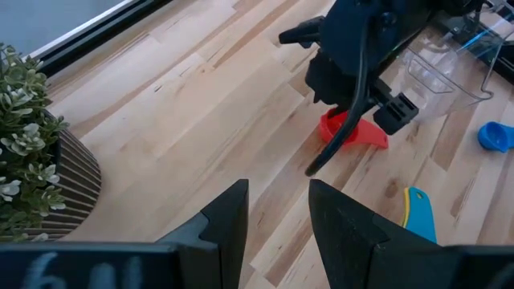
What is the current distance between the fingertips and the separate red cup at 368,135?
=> About 33.5 cm straight-line.
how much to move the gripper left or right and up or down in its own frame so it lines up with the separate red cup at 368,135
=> Go 15.8 cm right and 6.5 cm down.
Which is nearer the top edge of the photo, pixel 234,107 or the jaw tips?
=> Pixel 234,107 is nearer the top of the photo than the jaw tips.
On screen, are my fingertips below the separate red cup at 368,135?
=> Yes.
